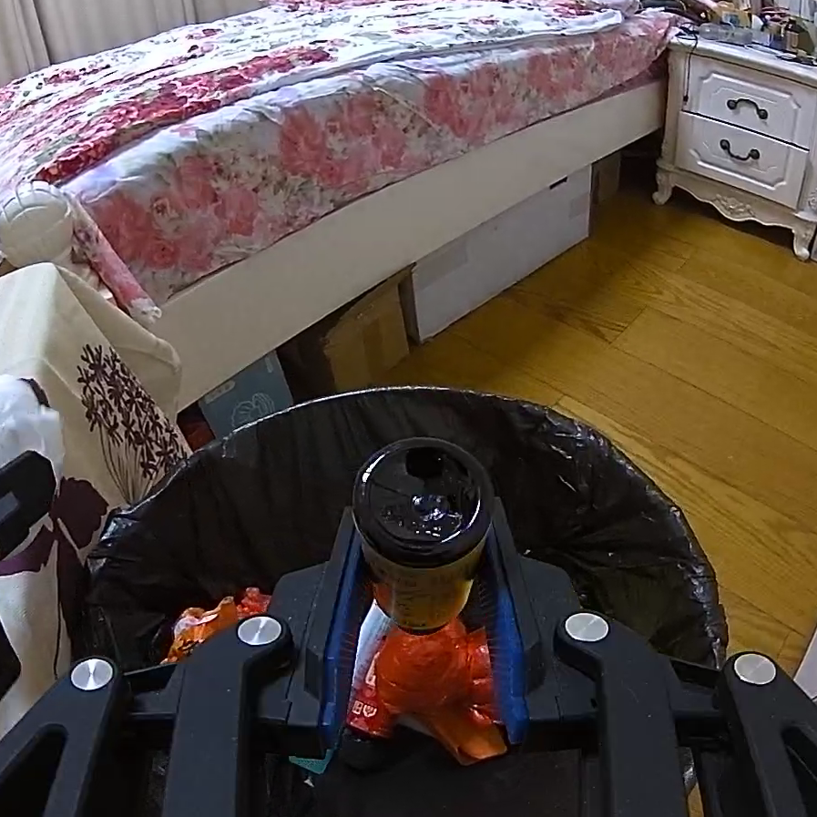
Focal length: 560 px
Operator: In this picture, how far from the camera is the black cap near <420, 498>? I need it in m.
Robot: Somewhere near 0.092 m.
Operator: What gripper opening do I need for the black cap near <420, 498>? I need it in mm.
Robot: Probably around 23 mm.
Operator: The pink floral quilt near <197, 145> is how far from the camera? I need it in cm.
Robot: I'd estimate 60.0 cm.
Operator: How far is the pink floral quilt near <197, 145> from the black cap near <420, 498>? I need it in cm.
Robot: My estimate is 65.6 cm.
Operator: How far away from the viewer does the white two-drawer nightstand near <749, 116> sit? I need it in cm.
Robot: 121.3 cm, roughly.
